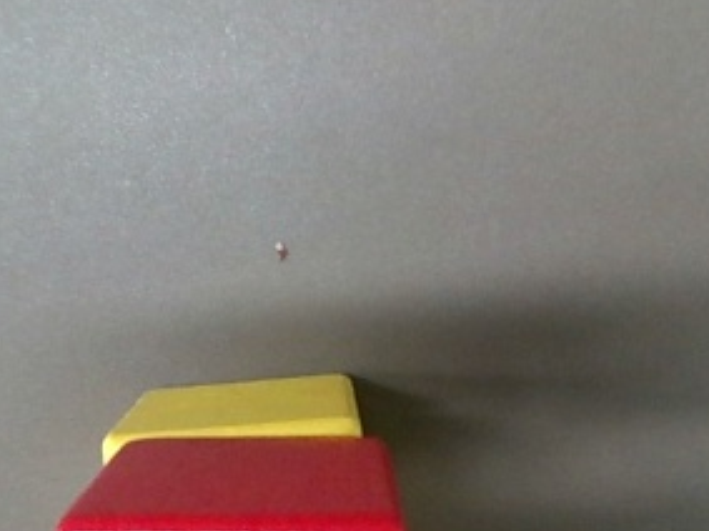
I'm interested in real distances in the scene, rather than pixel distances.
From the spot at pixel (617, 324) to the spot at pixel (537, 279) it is 0.9 inches.
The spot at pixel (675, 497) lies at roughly 9.2 inches from the camera.
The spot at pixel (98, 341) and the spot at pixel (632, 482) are 5.1 inches apart.
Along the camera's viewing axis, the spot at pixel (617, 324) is 9.1 inches out.
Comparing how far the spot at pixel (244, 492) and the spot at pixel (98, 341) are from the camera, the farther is the spot at pixel (98, 341).
